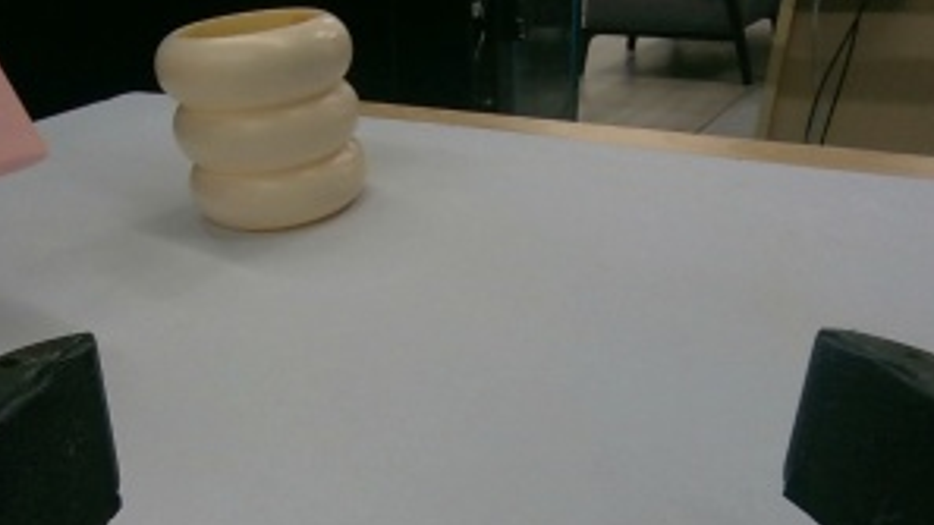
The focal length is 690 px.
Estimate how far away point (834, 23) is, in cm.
126.6
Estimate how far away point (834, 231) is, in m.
0.313
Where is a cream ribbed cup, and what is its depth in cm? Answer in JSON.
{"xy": [253, 67], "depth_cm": 32.6}
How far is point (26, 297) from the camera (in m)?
0.343
